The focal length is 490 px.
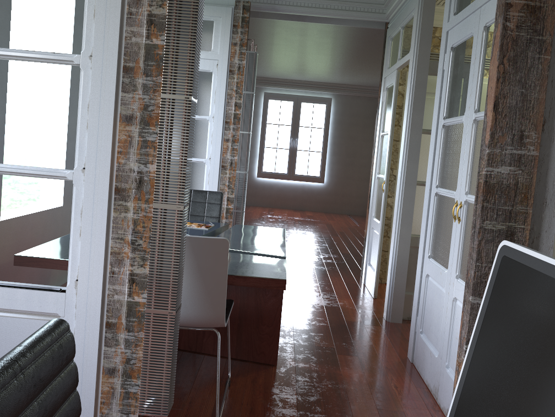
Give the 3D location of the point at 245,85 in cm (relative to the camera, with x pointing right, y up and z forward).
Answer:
(-32, 123, 481)

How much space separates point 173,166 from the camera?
1771mm

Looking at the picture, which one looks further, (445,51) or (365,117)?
(365,117)

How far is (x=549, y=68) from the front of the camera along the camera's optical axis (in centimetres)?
169

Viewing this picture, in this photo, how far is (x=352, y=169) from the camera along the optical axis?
37.5 feet

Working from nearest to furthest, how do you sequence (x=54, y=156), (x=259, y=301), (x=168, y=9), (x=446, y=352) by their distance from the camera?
(x=168, y=9), (x=54, y=156), (x=446, y=352), (x=259, y=301)

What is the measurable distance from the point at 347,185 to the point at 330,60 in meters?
3.69

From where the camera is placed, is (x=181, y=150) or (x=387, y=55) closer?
(x=181, y=150)

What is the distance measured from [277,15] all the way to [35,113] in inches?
159

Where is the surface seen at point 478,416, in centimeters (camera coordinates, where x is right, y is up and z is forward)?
(28, -29, 70)

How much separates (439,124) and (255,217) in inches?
267

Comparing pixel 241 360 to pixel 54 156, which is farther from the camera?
pixel 241 360

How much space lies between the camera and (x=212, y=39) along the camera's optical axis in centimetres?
479

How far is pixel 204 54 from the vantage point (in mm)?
4783

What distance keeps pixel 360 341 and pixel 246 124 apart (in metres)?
2.35

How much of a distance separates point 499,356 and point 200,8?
1.53 meters

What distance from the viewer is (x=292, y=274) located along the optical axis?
5.38 meters

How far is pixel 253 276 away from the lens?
2594mm

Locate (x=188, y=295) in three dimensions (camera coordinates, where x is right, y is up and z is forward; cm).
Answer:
(-41, -40, 227)

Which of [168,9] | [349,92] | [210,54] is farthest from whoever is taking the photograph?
[349,92]

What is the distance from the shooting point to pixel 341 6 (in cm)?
497

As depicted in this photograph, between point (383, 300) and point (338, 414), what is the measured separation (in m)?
2.24

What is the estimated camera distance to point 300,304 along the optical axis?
4.37m
